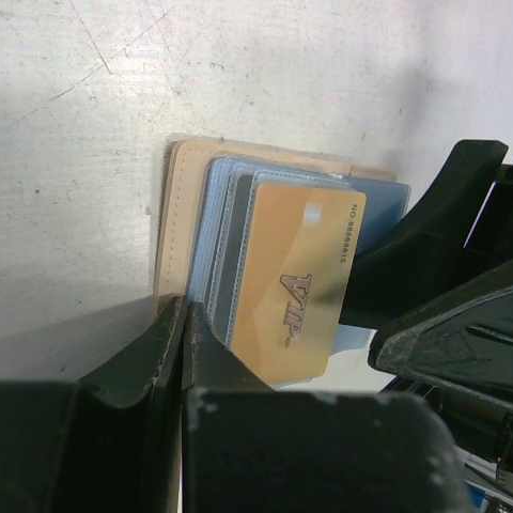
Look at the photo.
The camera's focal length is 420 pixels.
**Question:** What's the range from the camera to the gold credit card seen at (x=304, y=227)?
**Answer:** about 16.2 centimetres

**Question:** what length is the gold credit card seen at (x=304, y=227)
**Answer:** about 8.4 centimetres

